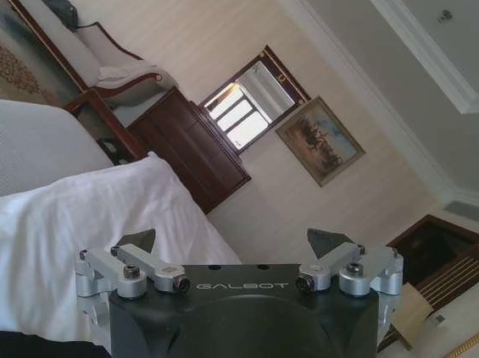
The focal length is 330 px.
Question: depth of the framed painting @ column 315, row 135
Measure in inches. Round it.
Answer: 144

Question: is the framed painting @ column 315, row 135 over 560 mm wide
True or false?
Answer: True

